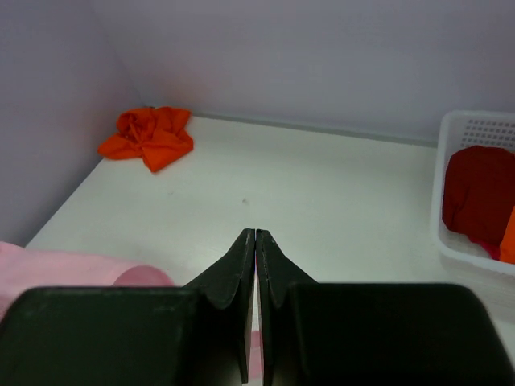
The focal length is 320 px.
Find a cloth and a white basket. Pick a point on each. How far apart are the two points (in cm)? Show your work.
Cloth: pixel (153, 134), depth ≈ 87.4 cm
White basket: pixel (463, 129), depth ≈ 64.0 cm
Difference across the image ≈ 70.7 cm
Depth difference = 87.4 - 64.0 = 23.4 cm
Straight-line distance = √(difference across the image² + depth difference²) = √(70.7² + 23.4²) = 74.5 cm
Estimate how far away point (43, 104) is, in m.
0.769
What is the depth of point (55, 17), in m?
0.754
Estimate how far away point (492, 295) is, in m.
0.504
